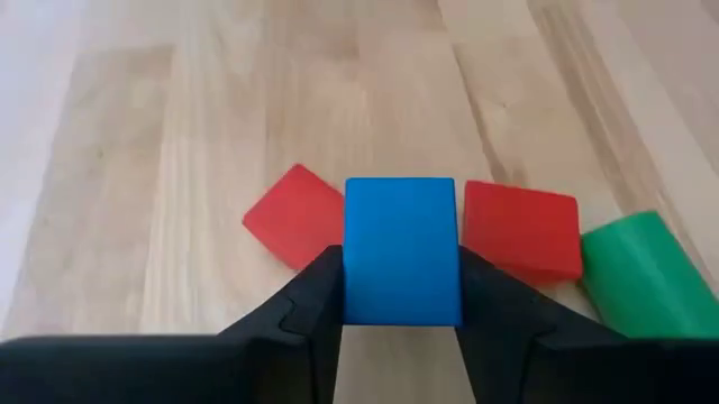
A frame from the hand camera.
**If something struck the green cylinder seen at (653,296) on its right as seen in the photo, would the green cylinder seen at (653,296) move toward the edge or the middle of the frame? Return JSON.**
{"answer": "the middle"}

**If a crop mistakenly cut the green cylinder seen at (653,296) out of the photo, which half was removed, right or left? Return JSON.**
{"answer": "right"}

